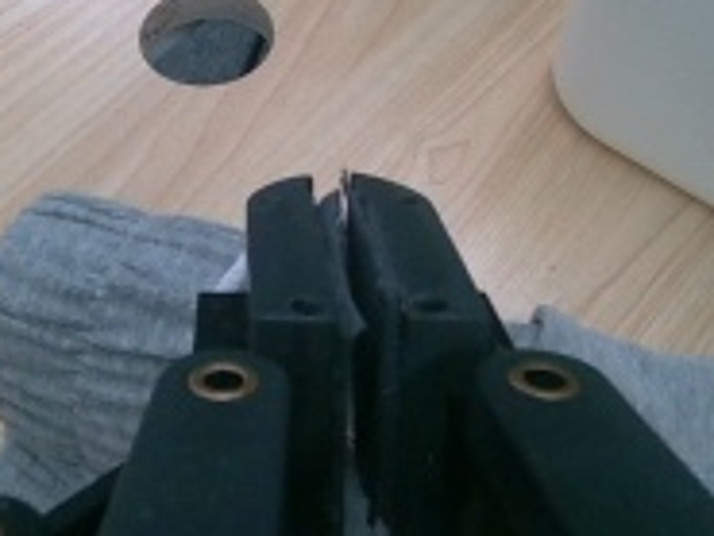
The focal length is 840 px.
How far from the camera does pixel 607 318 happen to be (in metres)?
0.257

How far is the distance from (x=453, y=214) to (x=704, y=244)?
0.249ft

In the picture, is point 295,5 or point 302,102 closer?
point 302,102

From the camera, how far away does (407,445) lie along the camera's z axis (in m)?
0.085

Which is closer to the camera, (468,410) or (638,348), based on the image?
(468,410)

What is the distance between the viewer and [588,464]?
0.066m

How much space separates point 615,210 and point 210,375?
0.223 m

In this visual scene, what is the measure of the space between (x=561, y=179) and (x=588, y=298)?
0.043 meters

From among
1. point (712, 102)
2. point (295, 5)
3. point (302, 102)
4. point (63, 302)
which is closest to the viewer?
point (63, 302)

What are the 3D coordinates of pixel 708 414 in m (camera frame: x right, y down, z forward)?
(0.089, 0.037, 0.232)

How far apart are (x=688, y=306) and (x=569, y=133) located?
0.222ft

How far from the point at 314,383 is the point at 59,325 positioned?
102 mm

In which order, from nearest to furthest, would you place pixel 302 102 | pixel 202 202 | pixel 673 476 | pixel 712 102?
pixel 673 476 → pixel 712 102 → pixel 202 202 → pixel 302 102

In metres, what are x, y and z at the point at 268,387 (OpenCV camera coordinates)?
(-0.008, 0.010, 0.073)

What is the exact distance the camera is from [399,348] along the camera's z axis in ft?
0.274

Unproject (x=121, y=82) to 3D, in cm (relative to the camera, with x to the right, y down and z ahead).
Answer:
(-8.3, -6.5, 28.5)

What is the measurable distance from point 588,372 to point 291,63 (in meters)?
0.236

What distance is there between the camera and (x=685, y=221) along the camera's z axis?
27.5 cm

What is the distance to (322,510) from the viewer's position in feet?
0.278

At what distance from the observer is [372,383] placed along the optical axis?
0.291ft

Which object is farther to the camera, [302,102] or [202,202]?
[302,102]

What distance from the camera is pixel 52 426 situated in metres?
0.178

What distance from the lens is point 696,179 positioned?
267 mm
